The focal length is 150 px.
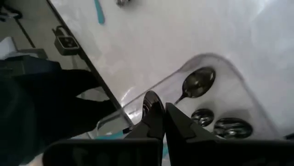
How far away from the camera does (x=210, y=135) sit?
62mm

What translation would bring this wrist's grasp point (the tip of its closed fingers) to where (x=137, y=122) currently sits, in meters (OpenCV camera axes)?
(-0.038, 0.075, 0.253)

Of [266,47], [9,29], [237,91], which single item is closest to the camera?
[266,47]

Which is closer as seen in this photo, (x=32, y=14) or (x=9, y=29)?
(x=32, y=14)

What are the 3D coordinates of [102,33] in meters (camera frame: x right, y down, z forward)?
(-0.114, -0.123, 0.364)

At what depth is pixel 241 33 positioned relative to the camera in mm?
224

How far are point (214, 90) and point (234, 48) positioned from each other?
0.245 ft

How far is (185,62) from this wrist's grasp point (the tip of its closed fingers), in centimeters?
18.6

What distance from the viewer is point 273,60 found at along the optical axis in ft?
0.694

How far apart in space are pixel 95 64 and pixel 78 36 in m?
0.096

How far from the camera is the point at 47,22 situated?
5.975ft

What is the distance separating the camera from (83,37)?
399 mm

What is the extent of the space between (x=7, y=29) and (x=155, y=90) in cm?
324.5

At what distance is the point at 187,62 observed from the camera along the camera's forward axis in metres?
0.273

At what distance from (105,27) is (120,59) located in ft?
0.280

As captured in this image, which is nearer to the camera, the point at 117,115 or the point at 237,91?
the point at 237,91

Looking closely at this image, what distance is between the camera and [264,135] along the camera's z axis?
0.769 feet

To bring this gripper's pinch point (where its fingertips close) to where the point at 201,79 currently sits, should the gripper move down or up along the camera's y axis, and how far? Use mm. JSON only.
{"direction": "up", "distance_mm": 26}

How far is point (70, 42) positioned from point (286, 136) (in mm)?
488

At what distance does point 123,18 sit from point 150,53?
10.0 cm

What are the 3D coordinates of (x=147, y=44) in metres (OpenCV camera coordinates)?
(-0.003, -0.082, 0.308)

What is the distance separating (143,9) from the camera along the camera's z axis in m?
0.297

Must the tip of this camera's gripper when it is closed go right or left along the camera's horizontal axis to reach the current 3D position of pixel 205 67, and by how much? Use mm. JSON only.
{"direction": "right", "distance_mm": 88}

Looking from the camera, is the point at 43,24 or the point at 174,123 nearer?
the point at 174,123

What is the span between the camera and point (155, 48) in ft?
0.986

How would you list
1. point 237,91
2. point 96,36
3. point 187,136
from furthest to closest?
point 96,36 → point 237,91 → point 187,136

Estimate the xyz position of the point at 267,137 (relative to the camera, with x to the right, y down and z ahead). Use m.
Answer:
(0.188, 0.084, 0.233)
